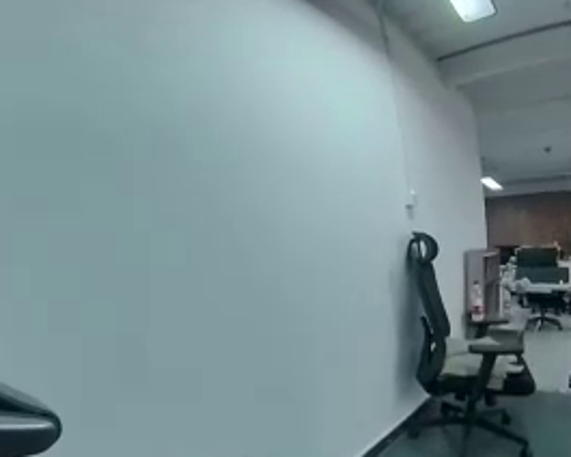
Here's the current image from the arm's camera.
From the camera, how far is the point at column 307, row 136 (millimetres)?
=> Its depth is about 1225 mm.
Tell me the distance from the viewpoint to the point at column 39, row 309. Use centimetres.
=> It's about 56.5 cm away.
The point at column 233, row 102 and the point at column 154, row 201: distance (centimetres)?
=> It's about 42.3 cm.
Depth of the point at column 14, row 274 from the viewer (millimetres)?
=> It's about 539 mm away.
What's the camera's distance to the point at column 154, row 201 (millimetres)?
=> Approximately 786 mm.
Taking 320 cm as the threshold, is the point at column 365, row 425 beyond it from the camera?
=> No
